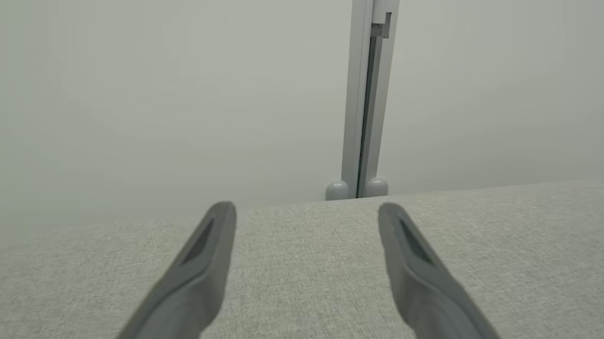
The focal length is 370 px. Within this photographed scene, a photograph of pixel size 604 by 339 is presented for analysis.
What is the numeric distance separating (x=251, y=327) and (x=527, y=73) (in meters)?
0.61

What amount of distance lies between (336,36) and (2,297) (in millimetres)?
461

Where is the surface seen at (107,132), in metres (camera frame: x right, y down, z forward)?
(-0.270, -0.051, 0.530)

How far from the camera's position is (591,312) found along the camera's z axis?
0.612 feet

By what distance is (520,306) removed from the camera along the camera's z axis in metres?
0.19

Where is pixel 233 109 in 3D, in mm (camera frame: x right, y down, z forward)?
(-97, -85, 544)

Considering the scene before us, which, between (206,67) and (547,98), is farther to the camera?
(547,98)

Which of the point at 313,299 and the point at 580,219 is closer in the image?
the point at 313,299

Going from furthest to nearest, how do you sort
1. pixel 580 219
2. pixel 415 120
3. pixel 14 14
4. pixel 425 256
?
1. pixel 415 120
2. pixel 14 14
3. pixel 580 219
4. pixel 425 256

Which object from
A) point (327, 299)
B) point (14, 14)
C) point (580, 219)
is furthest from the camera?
point (14, 14)

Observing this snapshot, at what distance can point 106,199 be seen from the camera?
57.1cm

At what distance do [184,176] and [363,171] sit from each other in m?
0.29

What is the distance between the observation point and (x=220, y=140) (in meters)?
0.56

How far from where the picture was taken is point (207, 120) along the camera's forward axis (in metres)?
0.55

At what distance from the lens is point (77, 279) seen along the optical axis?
22.5 centimetres

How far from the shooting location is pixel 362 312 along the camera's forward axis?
0.629ft

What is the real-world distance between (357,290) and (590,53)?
2.104 feet

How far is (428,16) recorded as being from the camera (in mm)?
532

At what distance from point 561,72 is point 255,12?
0.50 metres

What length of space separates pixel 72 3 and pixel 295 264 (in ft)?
1.44

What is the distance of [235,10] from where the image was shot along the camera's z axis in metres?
0.49

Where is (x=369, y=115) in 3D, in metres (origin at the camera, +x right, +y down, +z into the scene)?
(0.109, -0.085, 0.594)

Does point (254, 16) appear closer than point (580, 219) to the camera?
No
